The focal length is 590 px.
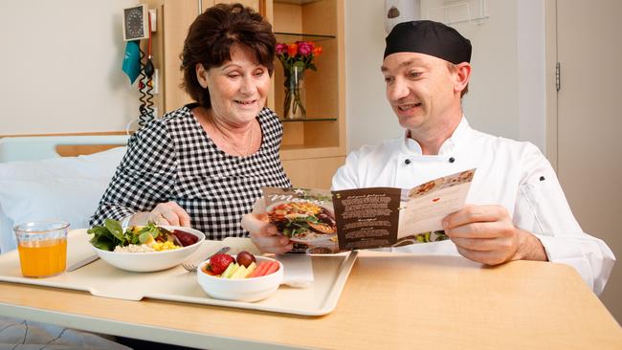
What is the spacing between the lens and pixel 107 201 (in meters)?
1.74

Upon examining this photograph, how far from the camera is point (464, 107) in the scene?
2.86 metres

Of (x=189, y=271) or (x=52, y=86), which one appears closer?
(x=189, y=271)

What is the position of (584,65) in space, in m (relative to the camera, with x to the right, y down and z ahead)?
(1.14, -0.46, 2.46)

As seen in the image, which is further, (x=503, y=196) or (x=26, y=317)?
(x=503, y=196)

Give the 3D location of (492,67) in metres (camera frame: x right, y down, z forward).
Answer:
(0.84, -0.50, 2.74)

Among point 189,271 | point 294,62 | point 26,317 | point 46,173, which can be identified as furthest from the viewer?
point 294,62

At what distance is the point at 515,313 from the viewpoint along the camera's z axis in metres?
0.89

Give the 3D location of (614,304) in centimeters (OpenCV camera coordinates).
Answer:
(126, 54, 244)

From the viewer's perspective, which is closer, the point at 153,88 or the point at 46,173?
the point at 46,173

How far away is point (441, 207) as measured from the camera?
1.10 meters

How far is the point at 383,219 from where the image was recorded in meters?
1.08

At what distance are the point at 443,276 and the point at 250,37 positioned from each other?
103 cm

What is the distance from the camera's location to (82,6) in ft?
9.14

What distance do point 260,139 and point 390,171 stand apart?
0.53 m

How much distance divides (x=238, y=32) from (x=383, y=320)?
1171mm

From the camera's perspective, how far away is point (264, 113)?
7.04 feet

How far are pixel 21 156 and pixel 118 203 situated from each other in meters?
0.83

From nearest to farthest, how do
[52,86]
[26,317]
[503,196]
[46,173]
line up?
[26,317]
[503,196]
[46,173]
[52,86]

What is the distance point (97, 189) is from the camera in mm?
2072

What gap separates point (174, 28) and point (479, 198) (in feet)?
5.98

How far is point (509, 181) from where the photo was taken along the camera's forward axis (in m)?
1.54

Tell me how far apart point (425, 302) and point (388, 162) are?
31.5 inches
